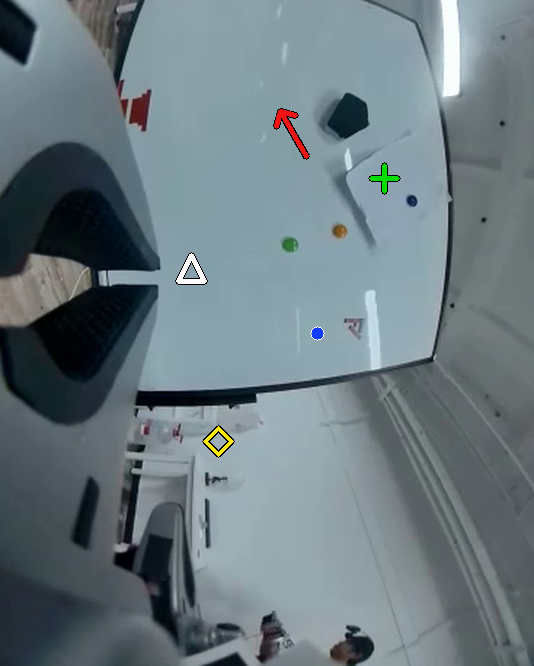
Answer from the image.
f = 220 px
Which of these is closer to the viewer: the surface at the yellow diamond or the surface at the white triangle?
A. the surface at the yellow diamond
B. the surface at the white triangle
B. the surface at the white triangle
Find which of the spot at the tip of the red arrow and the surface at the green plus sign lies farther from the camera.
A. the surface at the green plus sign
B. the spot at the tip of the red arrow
A. the surface at the green plus sign
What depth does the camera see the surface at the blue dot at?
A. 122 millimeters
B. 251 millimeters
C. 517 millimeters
C. 517 millimeters
